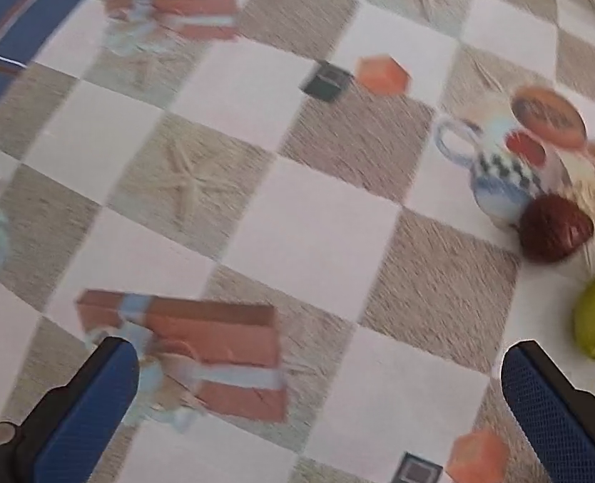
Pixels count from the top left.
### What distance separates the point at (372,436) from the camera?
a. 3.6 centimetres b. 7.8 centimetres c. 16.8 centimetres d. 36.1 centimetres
c

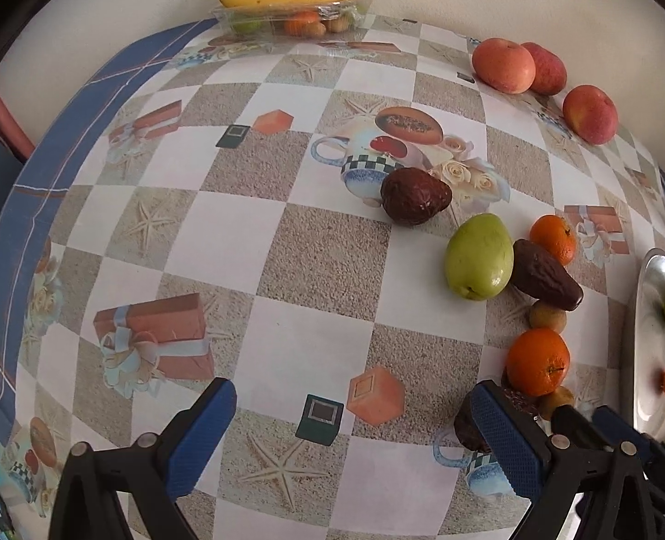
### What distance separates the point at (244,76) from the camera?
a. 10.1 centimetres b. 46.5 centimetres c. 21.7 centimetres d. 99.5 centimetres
c

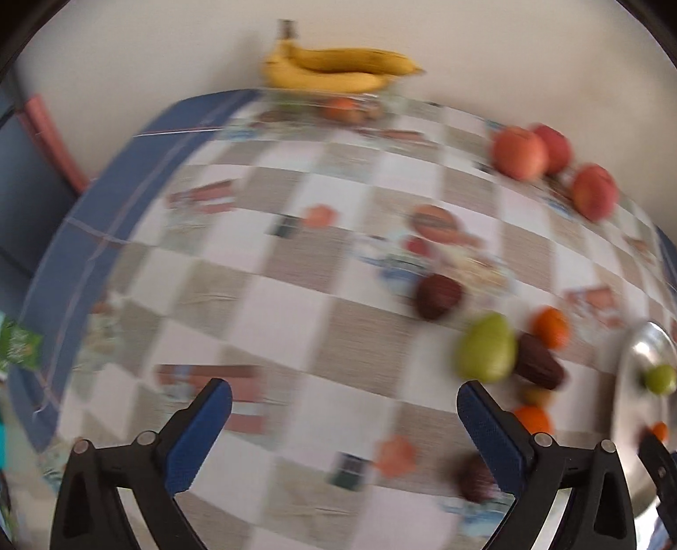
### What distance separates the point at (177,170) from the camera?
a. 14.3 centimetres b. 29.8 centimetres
b

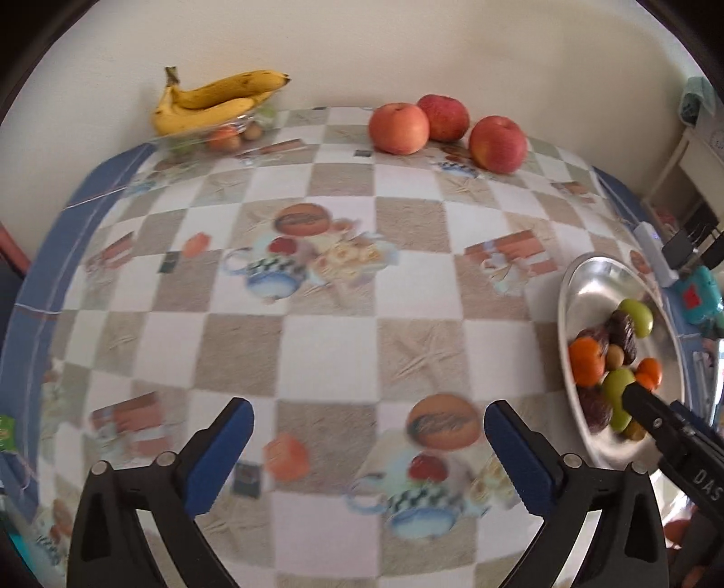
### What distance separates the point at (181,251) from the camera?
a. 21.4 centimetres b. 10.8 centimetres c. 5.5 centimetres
a

